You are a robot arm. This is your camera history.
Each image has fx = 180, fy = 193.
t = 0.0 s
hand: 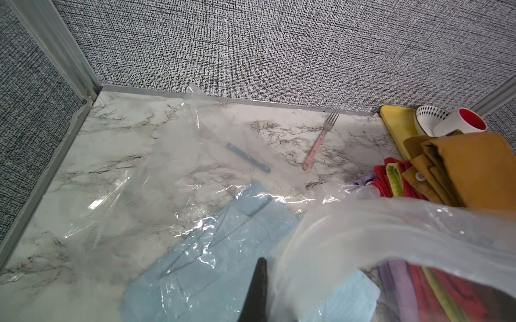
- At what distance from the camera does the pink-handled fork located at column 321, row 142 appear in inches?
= 18.3
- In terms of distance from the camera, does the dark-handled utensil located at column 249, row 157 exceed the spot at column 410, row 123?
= Nope.
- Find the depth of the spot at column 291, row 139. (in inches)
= 17.9
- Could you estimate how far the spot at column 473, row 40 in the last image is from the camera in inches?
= 17.7
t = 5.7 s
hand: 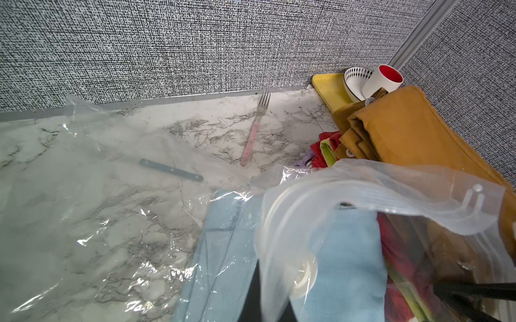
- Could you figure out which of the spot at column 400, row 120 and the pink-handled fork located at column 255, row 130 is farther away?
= pink-handled fork located at column 255, row 130
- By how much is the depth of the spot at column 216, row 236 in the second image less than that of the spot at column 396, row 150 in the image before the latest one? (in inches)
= 8.4
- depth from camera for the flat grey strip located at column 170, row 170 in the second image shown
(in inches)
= 13.0
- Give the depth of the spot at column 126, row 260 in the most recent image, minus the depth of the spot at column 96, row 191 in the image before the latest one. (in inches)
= -2.0
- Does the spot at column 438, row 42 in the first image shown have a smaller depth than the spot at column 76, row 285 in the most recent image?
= Nope.
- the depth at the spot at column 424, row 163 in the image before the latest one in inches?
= 10.2
